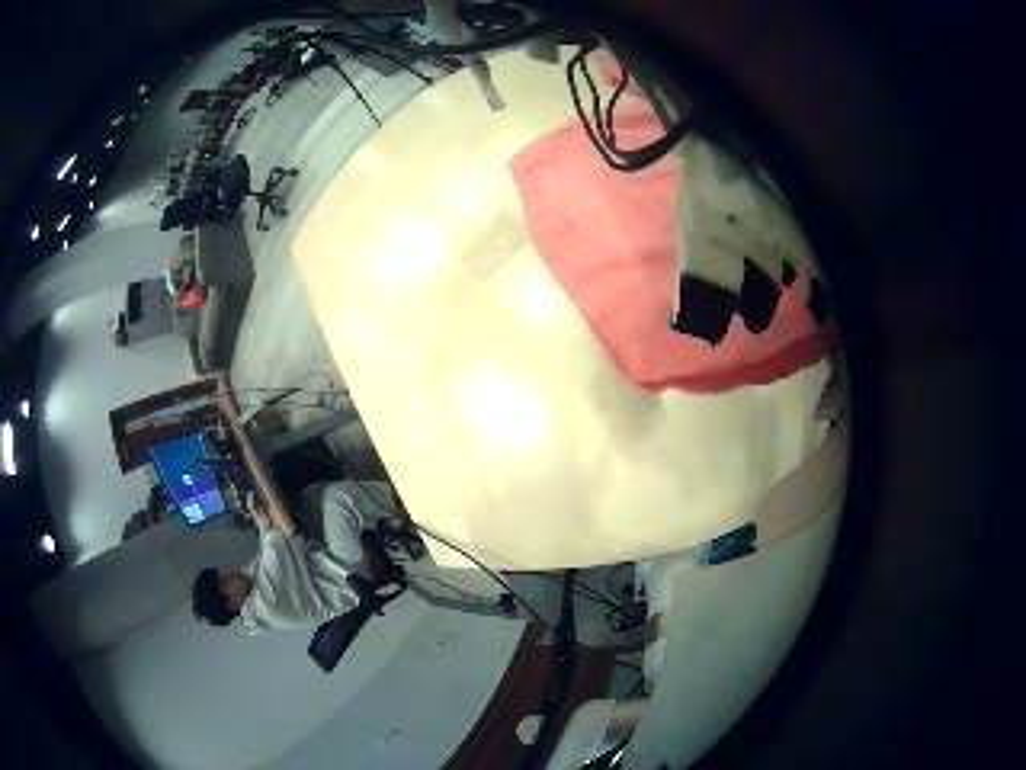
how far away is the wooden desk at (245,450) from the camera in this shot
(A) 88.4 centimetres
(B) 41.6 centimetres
(A) 88.4 centimetres
